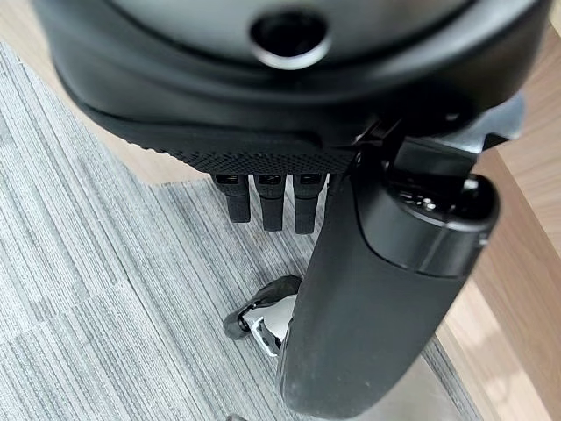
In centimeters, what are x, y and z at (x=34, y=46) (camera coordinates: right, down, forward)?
(-20.3, -13.6, 20.1)

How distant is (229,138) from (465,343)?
2.168 feet

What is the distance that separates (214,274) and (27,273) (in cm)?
35.2

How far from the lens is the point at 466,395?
1.949ft

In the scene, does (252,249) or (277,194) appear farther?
(252,249)

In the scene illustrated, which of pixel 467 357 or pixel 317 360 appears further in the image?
pixel 467 357

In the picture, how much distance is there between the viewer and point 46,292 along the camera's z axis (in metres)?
0.509

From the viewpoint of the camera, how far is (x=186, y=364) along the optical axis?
1.730ft

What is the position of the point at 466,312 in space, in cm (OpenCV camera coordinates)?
(35.4, 18.7, 54.7)

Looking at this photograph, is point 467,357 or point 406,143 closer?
point 406,143

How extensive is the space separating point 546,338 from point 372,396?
2.399 feet

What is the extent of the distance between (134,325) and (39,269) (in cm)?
21.3

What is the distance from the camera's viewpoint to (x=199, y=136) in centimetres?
6.1

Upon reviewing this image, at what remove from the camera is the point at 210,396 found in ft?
1.723

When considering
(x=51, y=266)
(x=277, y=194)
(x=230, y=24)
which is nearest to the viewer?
(x=230, y=24)

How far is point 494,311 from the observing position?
54.8 centimetres

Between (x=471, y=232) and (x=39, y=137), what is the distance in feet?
2.547

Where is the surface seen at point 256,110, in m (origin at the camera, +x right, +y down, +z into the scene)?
(-0.007, -0.022, 0.052)

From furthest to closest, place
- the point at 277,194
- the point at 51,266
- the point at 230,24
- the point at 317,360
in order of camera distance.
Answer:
the point at 51,266 → the point at 277,194 → the point at 317,360 → the point at 230,24

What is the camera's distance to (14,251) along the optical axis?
0.510 metres

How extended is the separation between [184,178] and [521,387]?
819 mm

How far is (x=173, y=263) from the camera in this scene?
0.552 meters

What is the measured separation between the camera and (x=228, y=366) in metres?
0.538
